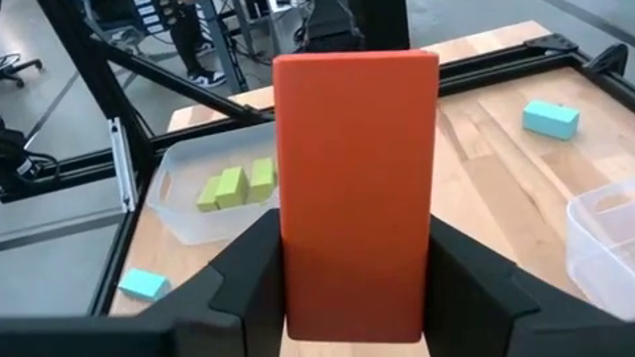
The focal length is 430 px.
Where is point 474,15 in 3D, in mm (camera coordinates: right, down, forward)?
(1048, -1092, 2819)

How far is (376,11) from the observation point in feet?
7.84

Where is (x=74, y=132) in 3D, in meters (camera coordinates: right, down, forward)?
(-1.594, -0.299, 2.694)

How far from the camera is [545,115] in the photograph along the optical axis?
56.4 centimetres

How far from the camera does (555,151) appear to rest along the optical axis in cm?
55.2

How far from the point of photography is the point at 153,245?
579 millimetres

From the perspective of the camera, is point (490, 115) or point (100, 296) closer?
point (100, 296)

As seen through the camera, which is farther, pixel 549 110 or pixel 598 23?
pixel 598 23

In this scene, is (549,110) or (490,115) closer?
(549,110)

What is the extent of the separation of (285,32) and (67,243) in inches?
72.20

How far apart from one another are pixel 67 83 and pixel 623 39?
3.83 meters

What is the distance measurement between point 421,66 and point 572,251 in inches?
15.73

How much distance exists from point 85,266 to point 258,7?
202.2 centimetres

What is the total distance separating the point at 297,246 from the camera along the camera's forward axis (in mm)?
88

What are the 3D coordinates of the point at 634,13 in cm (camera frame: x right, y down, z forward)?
(181.8, -94.5, 243.9)

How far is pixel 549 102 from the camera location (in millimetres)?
629

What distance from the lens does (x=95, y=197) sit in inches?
85.92

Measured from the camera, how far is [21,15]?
4.66 meters

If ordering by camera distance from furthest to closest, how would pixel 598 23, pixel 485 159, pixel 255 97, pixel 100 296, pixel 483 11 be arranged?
1. pixel 483 11
2. pixel 598 23
3. pixel 255 97
4. pixel 485 159
5. pixel 100 296

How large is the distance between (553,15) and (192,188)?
2762 millimetres

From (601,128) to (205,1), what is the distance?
1.59 meters

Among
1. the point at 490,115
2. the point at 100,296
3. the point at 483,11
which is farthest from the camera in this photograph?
the point at 483,11

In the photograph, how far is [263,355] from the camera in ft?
0.26
